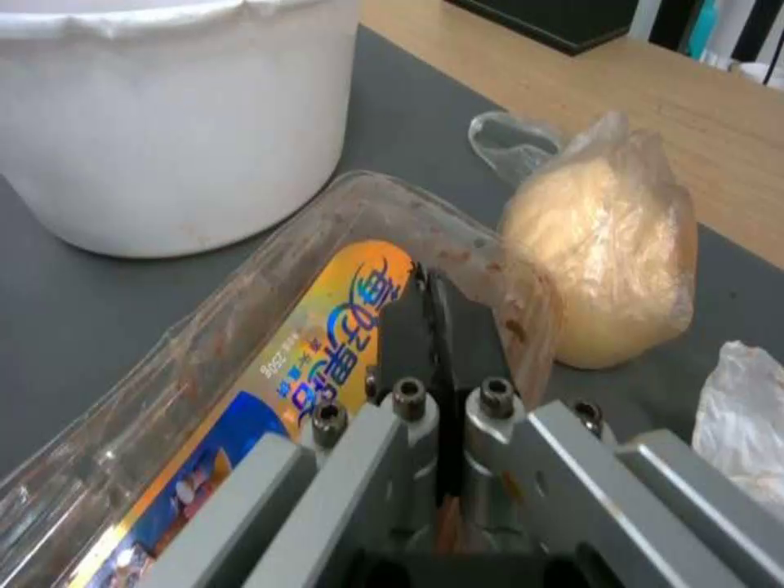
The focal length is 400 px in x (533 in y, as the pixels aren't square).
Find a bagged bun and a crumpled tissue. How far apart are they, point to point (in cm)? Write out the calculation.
Bagged bun: at (603, 253), depth ≈ 15.4 cm
Crumpled tissue: at (744, 407), depth ≈ 12.7 cm
Difference across the image ≈ 5.1 cm
Depth difference = 15.4 - 12.7 = 2.7 cm
Distance = √(difference across the image² + depth difference²) = √(5.1² + 2.7²) = 5.8 cm
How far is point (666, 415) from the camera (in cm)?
16.6
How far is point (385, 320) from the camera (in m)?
0.119
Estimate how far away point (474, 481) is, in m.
0.092
